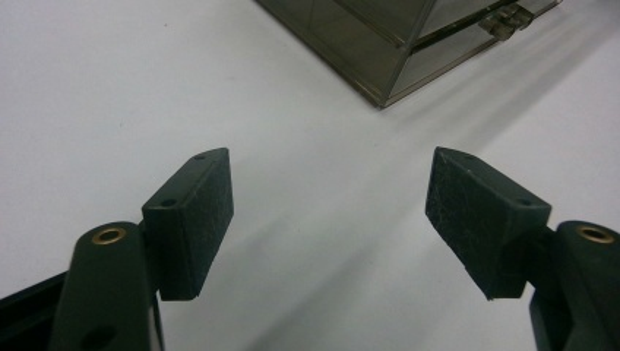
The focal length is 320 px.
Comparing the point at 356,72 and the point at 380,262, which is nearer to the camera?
the point at 380,262

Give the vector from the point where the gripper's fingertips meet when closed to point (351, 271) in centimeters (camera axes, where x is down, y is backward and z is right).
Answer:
(4.0, -1.1, 1.1)

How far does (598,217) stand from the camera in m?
0.155

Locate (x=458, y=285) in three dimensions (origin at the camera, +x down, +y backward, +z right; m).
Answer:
(0.043, -0.123, 0.058)

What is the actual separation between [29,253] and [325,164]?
0.111 m

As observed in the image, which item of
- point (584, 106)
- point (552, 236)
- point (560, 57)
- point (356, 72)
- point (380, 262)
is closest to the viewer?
point (552, 236)

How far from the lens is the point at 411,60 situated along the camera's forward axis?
0.488 feet

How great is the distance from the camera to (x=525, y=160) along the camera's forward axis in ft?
0.554

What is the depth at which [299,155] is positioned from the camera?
144mm

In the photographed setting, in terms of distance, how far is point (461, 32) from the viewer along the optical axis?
16.9cm

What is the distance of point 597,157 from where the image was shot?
18.0 cm

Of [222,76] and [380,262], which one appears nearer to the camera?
[380,262]

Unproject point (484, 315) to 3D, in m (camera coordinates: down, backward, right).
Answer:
(0.052, -0.118, 0.065)

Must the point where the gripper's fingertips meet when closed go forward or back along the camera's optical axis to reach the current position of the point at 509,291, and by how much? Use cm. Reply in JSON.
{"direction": "back", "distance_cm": 3.6}

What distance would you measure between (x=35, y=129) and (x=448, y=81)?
21.1 centimetres

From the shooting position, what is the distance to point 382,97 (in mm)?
162

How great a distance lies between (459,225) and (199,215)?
67 millimetres

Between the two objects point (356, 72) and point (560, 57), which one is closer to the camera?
point (356, 72)

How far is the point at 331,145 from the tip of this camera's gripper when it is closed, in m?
0.044

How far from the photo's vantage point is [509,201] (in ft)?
0.221

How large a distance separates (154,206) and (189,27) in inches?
5.91

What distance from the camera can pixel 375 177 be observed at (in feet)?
0.475

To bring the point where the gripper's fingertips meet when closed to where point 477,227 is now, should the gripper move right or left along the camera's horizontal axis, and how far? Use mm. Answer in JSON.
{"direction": "right", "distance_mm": 36}

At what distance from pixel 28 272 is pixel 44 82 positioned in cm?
8.9

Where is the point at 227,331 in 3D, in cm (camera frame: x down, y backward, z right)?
(5.0, -10.1, -2.6)

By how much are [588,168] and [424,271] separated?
126 mm

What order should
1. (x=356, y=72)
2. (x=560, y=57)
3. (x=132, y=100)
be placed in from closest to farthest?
(x=132, y=100) → (x=356, y=72) → (x=560, y=57)
